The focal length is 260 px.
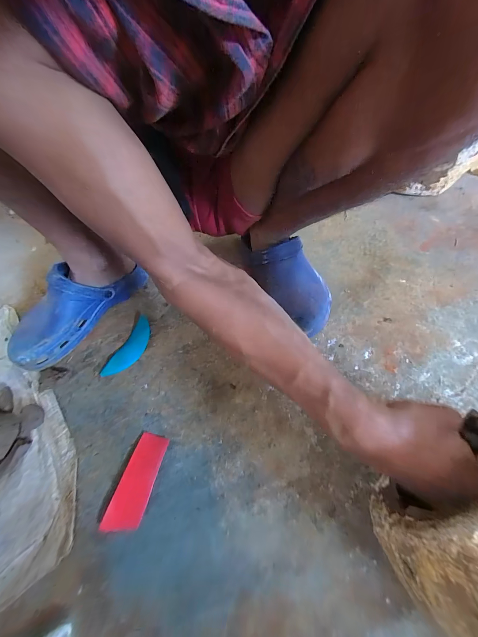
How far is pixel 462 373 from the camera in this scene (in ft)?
1.258

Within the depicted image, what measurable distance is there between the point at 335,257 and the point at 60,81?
0.502m

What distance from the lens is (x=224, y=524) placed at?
30.5cm

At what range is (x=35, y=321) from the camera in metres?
0.422

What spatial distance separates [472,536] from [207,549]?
0.259m

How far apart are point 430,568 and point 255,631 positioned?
0.638ft

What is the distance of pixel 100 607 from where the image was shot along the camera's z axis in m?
0.272

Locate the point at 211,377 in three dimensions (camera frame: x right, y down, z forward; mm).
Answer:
(-44, 95, 411)

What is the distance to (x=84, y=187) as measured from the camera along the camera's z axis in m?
0.178

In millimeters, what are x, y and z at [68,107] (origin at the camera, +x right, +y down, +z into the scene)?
(-100, -124, 150)

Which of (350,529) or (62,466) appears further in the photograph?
(62,466)

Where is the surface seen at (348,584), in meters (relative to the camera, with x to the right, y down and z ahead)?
(0.116, 0.280, 0.270)

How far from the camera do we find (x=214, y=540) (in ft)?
0.977

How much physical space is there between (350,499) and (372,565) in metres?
0.059

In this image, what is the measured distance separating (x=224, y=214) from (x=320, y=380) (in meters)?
0.303

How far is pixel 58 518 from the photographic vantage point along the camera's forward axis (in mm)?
317

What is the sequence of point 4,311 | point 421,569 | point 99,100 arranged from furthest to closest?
point 4,311 > point 421,569 > point 99,100

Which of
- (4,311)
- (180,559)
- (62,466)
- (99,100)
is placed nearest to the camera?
(99,100)

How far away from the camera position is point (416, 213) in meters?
0.594

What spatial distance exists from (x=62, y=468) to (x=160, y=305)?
0.288m

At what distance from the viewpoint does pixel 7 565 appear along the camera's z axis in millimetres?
295

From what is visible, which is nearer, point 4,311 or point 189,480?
point 189,480

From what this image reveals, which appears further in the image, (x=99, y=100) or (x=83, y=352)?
(x=83, y=352)
